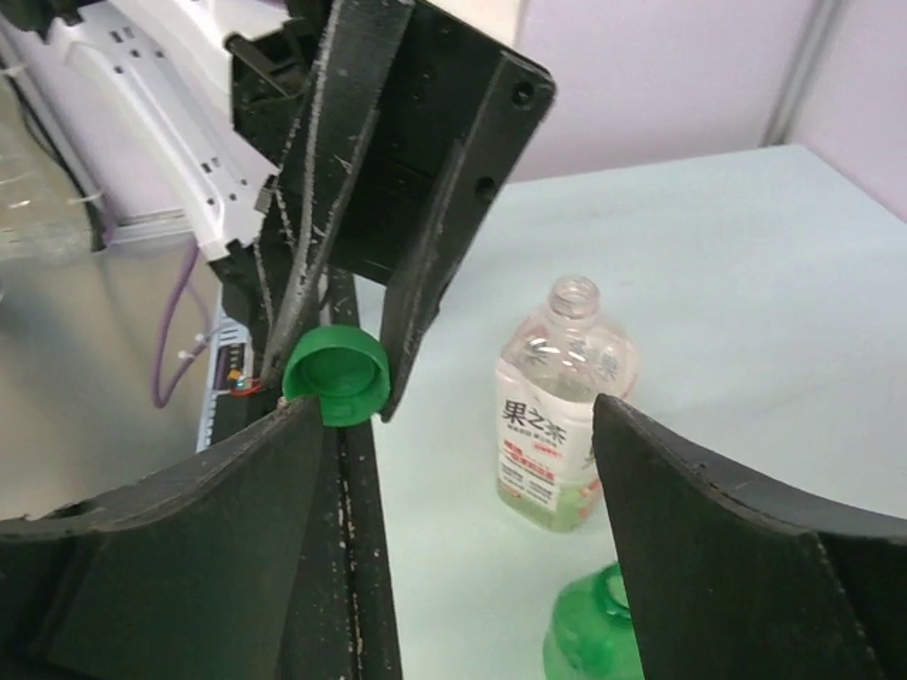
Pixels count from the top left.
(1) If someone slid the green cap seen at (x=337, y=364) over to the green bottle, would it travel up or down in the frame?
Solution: down
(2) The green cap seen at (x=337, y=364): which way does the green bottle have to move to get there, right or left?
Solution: left
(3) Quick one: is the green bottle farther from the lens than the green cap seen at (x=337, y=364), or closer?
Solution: farther
